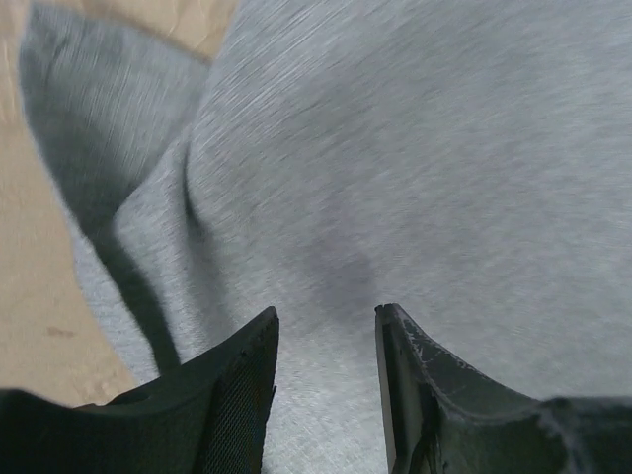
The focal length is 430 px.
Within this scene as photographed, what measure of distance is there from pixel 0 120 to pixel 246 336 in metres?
0.148

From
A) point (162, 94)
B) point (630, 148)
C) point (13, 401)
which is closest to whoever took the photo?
point (13, 401)

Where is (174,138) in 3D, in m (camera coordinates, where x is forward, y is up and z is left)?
(0.170, 0.038, 0.054)

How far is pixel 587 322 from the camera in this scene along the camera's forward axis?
0.157 metres

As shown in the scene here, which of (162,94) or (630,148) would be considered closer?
(630,148)

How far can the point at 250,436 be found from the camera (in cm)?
9.9

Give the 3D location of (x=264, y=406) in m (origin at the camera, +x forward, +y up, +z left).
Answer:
(0.113, -0.045, 0.014)

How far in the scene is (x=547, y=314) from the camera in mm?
159

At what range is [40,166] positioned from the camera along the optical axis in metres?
0.184

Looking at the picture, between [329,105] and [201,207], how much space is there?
0.065 m

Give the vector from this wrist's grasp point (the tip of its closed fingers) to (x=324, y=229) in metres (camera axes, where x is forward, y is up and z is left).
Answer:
(0.020, 0.029, 0.003)

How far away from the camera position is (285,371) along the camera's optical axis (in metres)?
0.186

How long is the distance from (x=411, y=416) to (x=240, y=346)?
44mm

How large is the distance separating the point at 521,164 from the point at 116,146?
0.513 feet

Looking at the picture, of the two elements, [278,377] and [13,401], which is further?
[278,377]

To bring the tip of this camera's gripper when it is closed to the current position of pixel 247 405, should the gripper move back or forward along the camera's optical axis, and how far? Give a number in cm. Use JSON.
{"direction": "back", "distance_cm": 5.2}

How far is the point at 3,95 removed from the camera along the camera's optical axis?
0.180m

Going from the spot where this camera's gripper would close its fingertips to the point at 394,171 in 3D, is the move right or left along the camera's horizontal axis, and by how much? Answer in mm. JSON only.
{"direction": "right", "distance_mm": 23}

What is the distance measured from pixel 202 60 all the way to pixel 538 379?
0.182 metres

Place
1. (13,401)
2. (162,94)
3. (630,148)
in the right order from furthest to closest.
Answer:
1. (162,94)
2. (630,148)
3. (13,401)

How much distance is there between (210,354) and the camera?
10.2 cm

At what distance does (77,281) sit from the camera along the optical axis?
0.194m

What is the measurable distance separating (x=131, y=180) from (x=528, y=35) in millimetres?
158

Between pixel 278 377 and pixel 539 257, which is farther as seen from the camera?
pixel 278 377

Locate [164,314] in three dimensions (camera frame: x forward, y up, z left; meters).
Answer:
(0.179, -0.032, 0.061)

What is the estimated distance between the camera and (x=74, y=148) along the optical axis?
177 millimetres

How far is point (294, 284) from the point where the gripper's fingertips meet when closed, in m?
0.032
